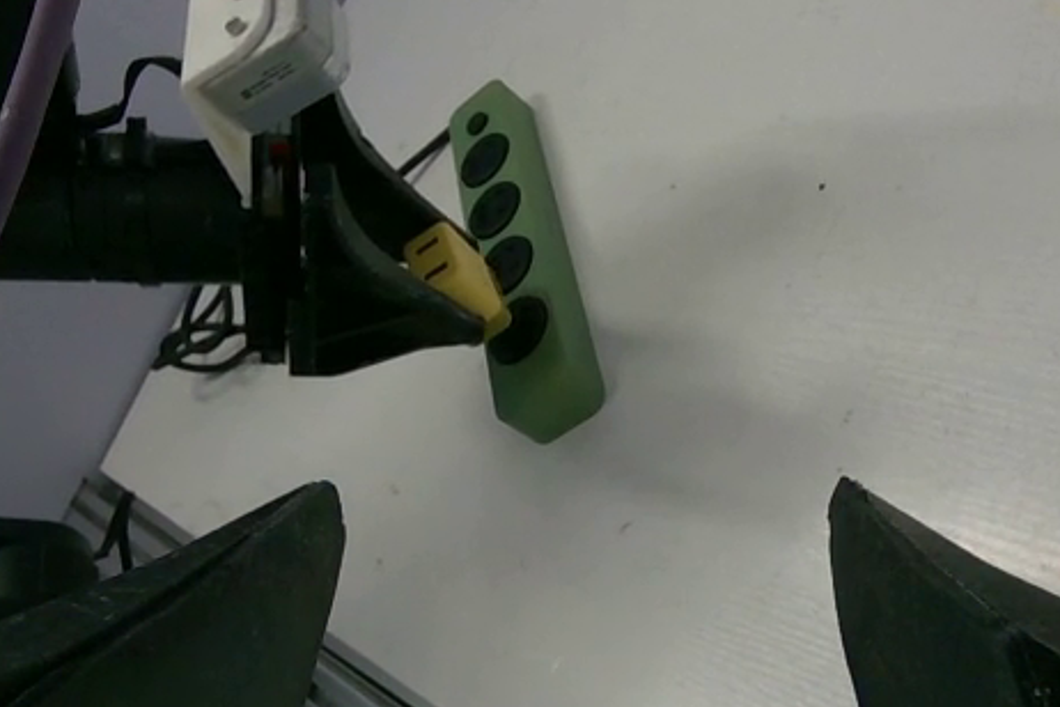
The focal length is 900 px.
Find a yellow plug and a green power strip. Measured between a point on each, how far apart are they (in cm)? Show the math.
Yellow plug: at (443, 262), depth ~ 40.1 cm
Green power strip: at (540, 356), depth ~ 42.8 cm
Difference across the image ~ 5.8 cm
Depth difference = 42.8 - 40.1 = 2.7 cm
Straight-line distance = sqrt(difference across the image**2 + depth difference**2) = sqrt(5.8**2 + 2.7**2) = 6.4 cm
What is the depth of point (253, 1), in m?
0.272
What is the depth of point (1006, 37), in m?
0.376
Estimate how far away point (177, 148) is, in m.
0.334
